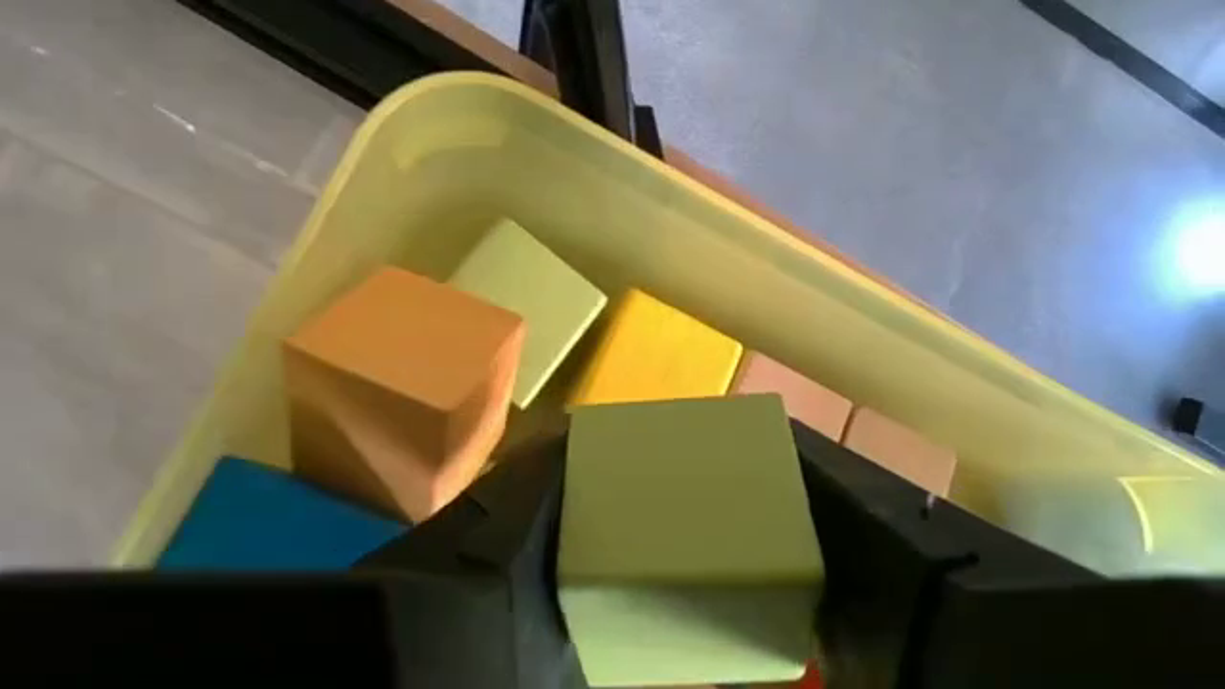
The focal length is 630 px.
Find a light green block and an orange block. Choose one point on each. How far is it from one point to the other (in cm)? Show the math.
Light green block: pixel (682, 508), depth ≈ 8.1 cm
Orange block: pixel (400, 383), depth ≈ 9.4 cm
Gap in the image plane ≈ 4.4 cm
Depth gap = 9.4 - 8.1 = 1.3 cm
Distance = sqrt(gap in the image plane^2 + depth gap^2) = sqrt(4.4^2 + 1.3^2) = 4.6 cm
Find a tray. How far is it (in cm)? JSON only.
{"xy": [479, 115], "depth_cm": 10.6}
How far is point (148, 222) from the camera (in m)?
0.148
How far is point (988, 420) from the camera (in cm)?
13.6
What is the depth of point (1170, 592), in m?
0.037
